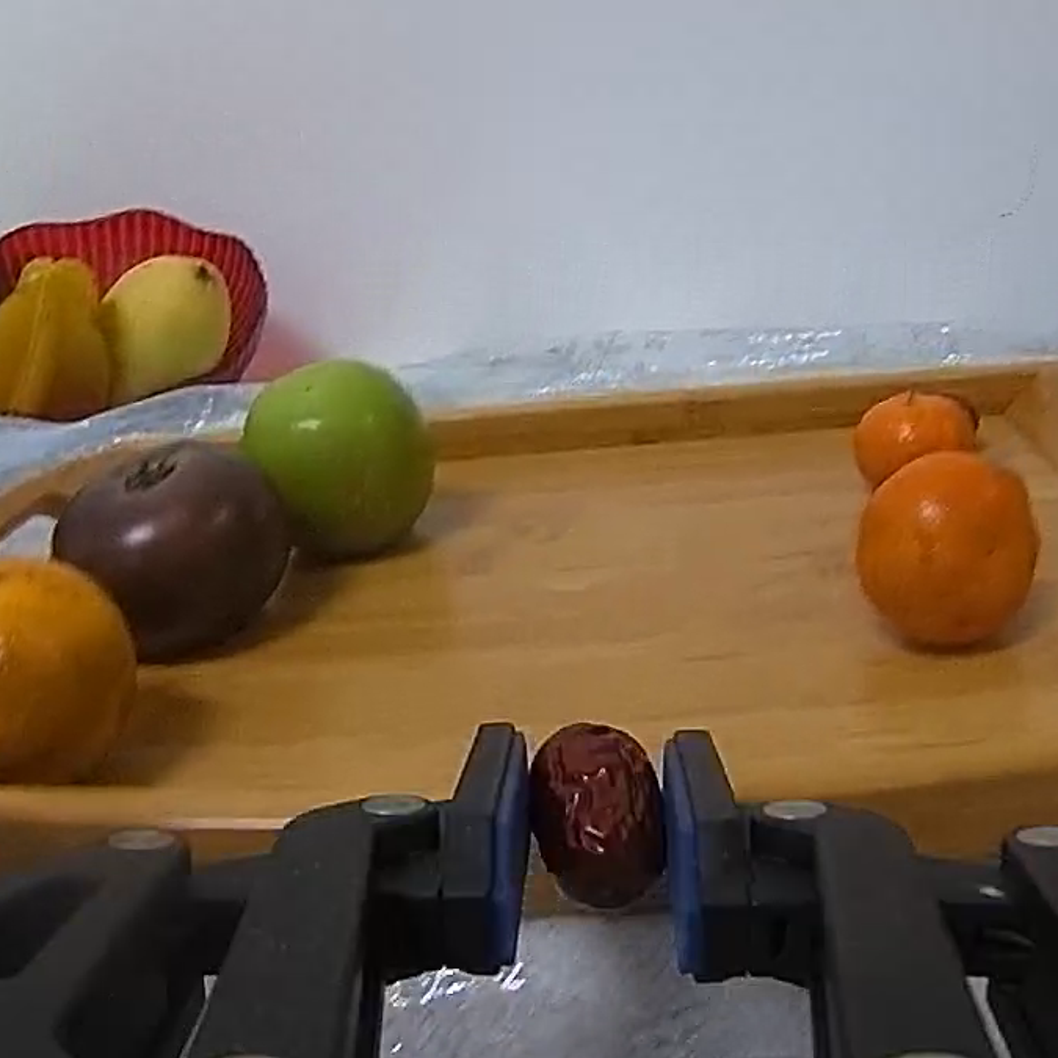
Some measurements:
After a horizontal flip of the image, would the red date sit on the right side of the orange located at (944, 549)? Format: JSON

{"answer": "yes"}

For an observer opposite the camera and looking at it, does the orange located at (944, 549) appear to the left of the red date? Format: JSON

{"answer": "yes"}

When adding a border on one side to centre the red basket located at (118, 237), which side is left without a border, right or left? Format: JSON

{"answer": "right"}

